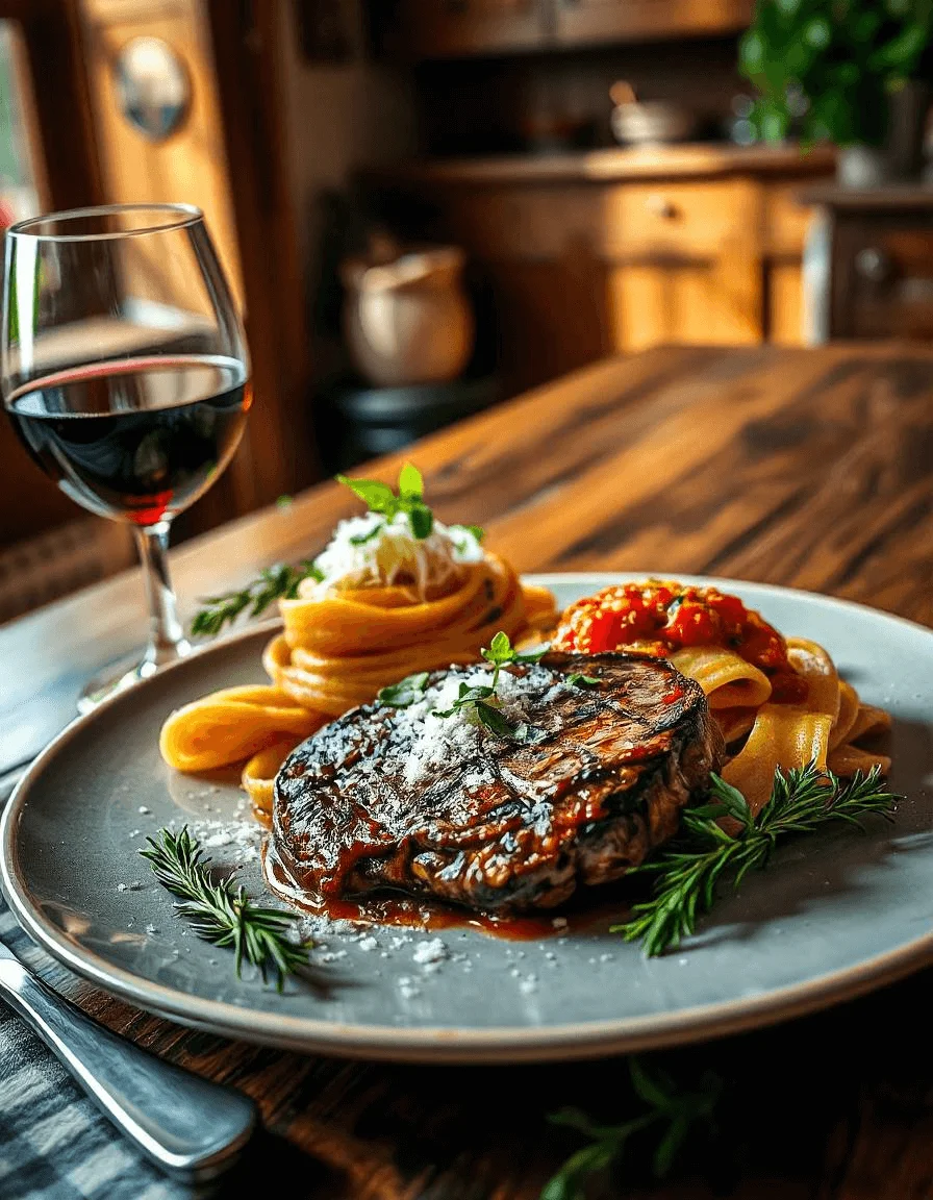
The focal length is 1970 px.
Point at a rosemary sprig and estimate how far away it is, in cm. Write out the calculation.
Pixel: (744, 846)
Edge pixels: (611, 928), (876, 767)
Apparent size = √((876 − 611)² + (928 − 767)²) = 310 px
Real size ≈ 8.3 cm
Depth = focal length × real size / apparent size = 1970 × 8.3 / 310 = 52.7 cm
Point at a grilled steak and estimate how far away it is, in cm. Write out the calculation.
Pixel: (497, 786)
Edge pixels: (274, 836), (720, 735)
Apparent size = √((720 − 274)² + (836 − 735)²) = 457 px
Real size ≈ 12.5 cm
Depth = focal length × real size / apparent size = 1970 × 12.5 / 457 = 53.9 cm
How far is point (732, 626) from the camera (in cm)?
61.5
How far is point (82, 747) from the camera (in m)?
0.619
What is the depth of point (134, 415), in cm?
66.8
